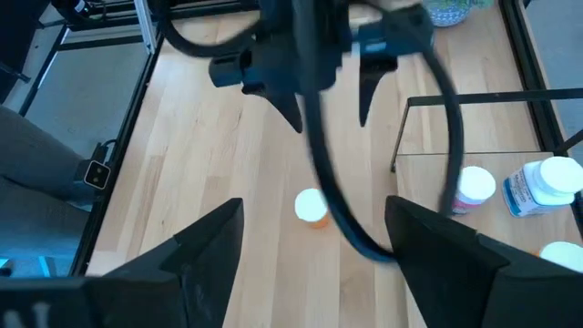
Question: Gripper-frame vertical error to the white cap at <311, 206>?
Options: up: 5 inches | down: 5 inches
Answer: down: 5 inches

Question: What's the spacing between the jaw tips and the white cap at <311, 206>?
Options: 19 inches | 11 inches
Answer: 11 inches

